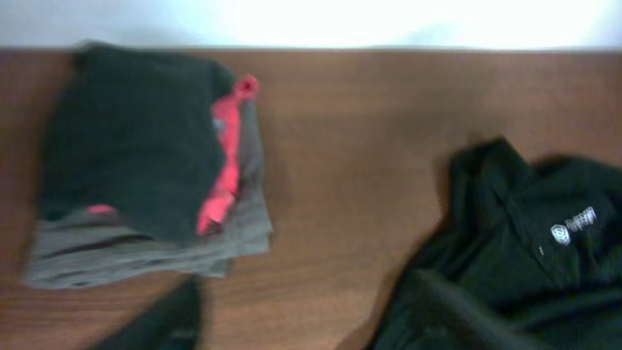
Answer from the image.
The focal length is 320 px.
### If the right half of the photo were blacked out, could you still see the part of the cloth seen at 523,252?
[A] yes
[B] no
B

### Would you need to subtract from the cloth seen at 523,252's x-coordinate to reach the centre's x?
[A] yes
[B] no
A

